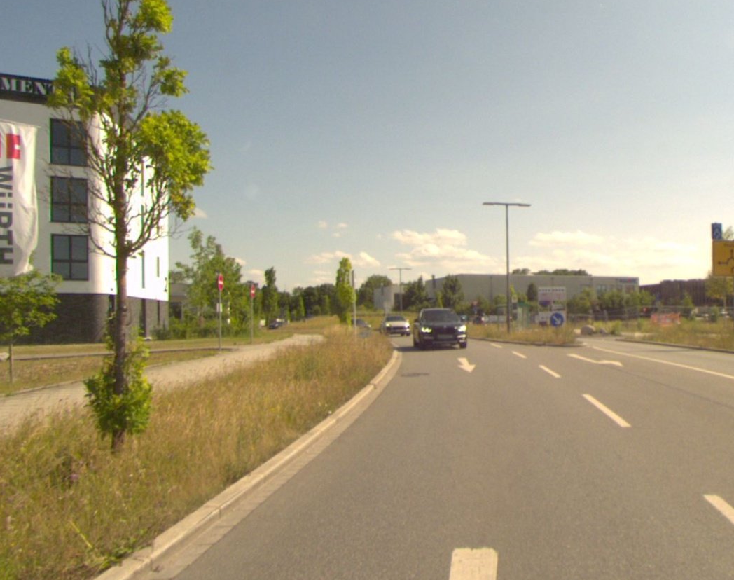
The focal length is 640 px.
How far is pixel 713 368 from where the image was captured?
14.7 meters

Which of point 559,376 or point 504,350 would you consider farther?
point 504,350

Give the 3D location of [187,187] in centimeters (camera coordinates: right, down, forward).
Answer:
(-164, -101, 709)

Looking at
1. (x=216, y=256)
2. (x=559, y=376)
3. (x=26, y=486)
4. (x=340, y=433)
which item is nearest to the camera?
(x=26, y=486)

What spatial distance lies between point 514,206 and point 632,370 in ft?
62.5

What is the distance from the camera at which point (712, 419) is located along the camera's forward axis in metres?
7.83

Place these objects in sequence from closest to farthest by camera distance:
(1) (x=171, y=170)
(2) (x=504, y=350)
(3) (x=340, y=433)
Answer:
1. (1) (x=171, y=170)
2. (3) (x=340, y=433)
3. (2) (x=504, y=350)

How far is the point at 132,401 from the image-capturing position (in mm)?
6903

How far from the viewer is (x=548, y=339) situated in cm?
2582

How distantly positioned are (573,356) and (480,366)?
12.7ft

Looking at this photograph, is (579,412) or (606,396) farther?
(606,396)

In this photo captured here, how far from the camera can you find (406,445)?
7.99 m

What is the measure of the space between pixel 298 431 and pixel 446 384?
19.4 feet

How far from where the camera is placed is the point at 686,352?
1983 cm

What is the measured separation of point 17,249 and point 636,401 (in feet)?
50.0

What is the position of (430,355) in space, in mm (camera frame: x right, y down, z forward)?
(2497, 2364, 23175)

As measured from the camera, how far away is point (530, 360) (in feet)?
61.5

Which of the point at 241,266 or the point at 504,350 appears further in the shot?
the point at 241,266

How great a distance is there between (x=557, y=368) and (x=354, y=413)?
7405 millimetres

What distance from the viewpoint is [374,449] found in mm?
7825

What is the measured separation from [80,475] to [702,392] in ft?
30.3

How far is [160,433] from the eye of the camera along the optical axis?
841 centimetres

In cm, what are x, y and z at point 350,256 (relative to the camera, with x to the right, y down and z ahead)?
(-57, -248, 5071)
